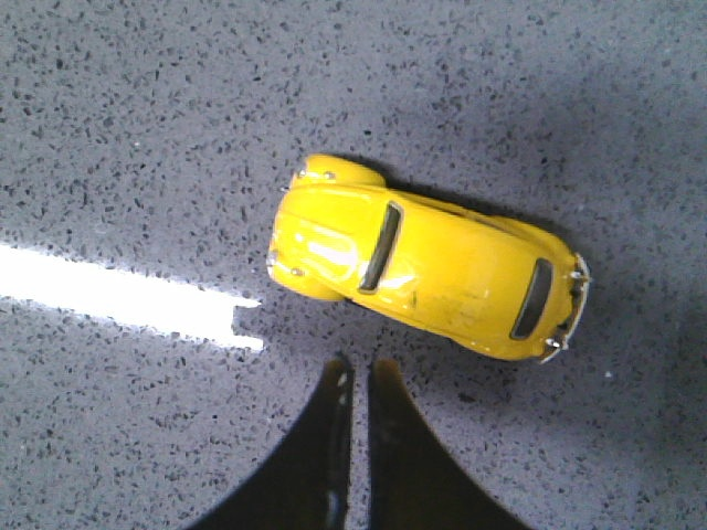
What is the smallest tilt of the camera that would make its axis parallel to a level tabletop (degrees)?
About 87°.
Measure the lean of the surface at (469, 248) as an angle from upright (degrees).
About 78°.
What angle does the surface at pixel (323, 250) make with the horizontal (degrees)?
About 18°.
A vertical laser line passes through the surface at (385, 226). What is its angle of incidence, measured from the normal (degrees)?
About 38°.
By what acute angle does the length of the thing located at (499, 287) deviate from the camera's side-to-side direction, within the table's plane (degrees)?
About 19°.
